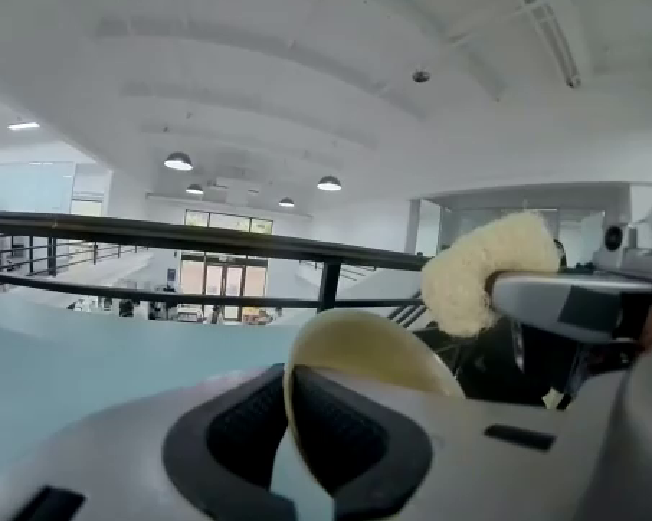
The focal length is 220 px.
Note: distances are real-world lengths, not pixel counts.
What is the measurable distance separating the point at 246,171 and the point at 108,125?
3.946 meters

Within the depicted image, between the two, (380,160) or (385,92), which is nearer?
(385,92)

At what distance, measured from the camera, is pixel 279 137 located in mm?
4635

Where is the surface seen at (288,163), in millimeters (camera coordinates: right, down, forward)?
(-1001, -2773, 5825)

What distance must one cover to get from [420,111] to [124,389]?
4.994 meters

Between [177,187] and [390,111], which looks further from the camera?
[177,187]

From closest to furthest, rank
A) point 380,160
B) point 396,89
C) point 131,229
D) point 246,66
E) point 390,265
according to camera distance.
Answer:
1. point 131,229
2. point 390,265
3. point 246,66
4. point 396,89
5. point 380,160

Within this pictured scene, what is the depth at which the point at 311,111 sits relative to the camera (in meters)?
3.847

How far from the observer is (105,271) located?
3230mm

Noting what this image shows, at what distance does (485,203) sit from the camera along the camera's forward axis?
4.715 m

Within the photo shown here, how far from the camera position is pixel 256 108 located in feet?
12.114

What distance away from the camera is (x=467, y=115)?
10.239ft

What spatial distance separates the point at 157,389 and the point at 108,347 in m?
0.184

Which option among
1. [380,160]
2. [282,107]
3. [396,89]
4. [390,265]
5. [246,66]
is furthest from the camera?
[380,160]

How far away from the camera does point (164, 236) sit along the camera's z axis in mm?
535

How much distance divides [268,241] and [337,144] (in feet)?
16.661

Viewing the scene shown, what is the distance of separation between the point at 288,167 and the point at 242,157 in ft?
4.495

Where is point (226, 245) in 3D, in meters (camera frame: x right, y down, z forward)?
(-0.308, -0.048, 0.634)

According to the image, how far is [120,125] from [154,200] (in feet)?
8.967

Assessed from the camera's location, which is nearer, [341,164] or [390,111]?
[390,111]

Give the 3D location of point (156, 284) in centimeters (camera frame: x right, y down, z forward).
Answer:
(-596.2, 87.3, 628.3)

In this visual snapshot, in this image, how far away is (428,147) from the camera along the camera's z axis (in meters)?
3.949

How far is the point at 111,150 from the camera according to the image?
2.788 meters
